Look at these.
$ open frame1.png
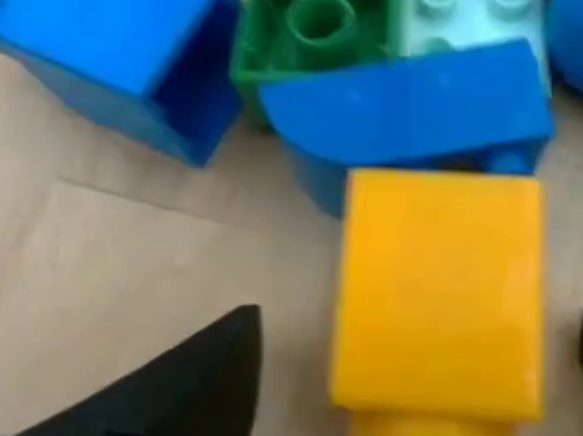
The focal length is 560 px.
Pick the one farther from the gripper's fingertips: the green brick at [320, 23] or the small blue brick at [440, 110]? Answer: green brick
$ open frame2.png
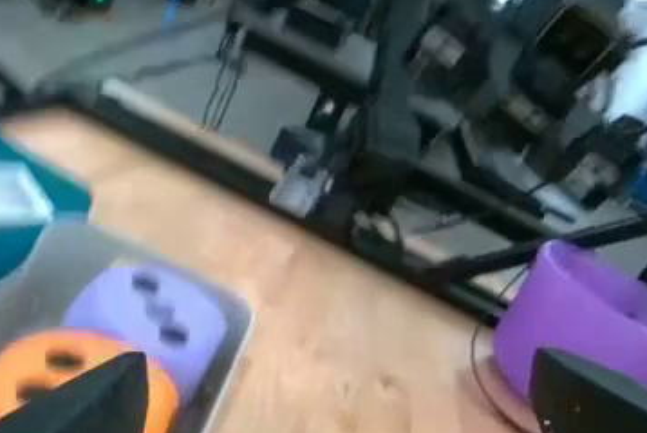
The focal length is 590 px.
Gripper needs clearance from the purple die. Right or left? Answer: right
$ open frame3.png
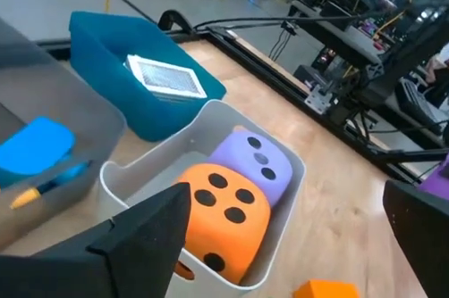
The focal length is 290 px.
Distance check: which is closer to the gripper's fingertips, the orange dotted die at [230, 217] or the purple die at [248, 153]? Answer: orange dotted die
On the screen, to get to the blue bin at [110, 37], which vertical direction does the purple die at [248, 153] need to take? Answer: up
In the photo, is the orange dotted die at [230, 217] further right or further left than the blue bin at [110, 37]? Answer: right
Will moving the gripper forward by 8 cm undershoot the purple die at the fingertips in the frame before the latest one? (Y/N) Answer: Y.
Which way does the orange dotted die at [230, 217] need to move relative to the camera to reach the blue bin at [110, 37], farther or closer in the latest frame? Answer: farther
